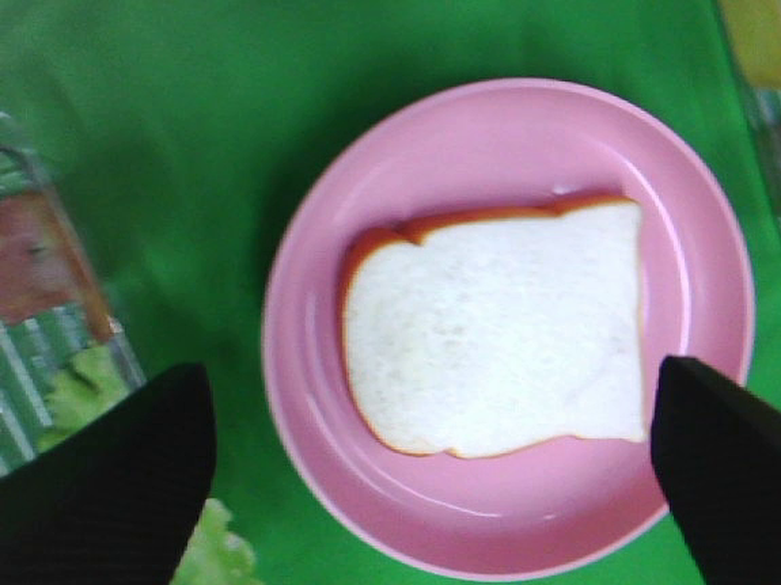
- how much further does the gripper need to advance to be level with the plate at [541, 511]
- 14 cm.
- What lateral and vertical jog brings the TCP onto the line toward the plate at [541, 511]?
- Right 5 cm, then down 15 cm.
